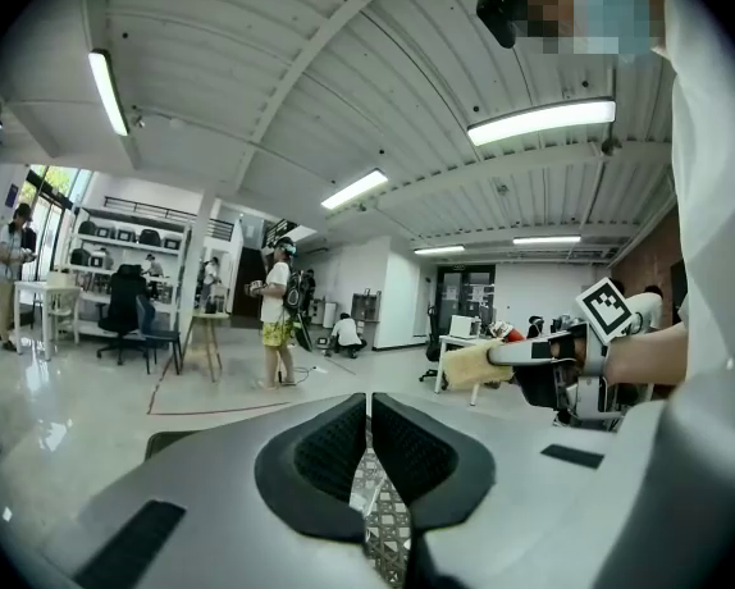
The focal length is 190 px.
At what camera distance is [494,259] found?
14.877ft

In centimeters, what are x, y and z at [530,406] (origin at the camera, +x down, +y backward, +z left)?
(143.6, -182.5, -211.3)

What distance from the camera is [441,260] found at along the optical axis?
5543 mm

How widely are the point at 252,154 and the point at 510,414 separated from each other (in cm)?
439.1

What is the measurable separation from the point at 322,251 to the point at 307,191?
3.053 meters

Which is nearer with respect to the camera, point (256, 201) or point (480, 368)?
point (480, 368)

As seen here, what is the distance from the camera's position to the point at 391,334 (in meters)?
4.551

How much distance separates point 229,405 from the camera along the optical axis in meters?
1.324

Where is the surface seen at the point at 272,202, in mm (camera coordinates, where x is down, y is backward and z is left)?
(-1800, -3364, 1857)

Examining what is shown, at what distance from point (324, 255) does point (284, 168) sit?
3.549 metres

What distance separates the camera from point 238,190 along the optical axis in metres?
2.894

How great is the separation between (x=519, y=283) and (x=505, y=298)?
56.5 centimetres

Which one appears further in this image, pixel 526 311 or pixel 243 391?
pixel 526 311

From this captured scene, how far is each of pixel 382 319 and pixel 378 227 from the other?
6.828 feet

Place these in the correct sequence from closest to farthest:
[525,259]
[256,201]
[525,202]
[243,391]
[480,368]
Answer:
[480,368] < [243,391] < [525,202] < [256,201] < [525,259]

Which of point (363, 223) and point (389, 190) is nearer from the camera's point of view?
point (389, 190)

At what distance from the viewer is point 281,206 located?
349.9cm

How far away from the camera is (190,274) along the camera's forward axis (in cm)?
245.7

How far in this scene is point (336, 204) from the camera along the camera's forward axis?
8.736 feet

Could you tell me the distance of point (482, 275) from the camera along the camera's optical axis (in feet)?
16.383

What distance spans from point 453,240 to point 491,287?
1.933 meters

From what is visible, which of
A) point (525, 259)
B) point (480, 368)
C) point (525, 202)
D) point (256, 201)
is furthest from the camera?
point (525, 259)

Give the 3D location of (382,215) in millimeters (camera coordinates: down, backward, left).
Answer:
(-1558, -3658, -289)
